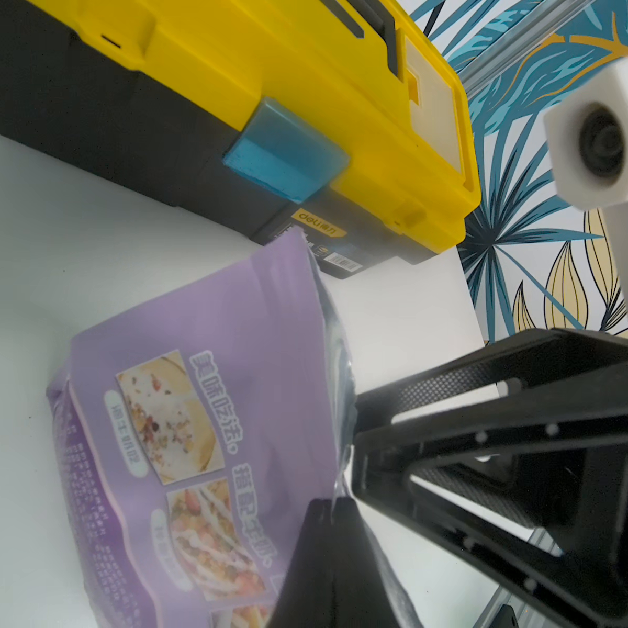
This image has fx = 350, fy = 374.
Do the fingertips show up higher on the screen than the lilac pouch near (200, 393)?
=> No.
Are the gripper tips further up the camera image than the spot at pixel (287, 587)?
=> Yes.
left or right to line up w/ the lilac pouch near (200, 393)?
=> Left.
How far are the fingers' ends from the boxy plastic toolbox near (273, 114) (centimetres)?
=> About 19.1 centimetres.
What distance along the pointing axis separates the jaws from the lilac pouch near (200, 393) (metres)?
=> About 0.030 metres.
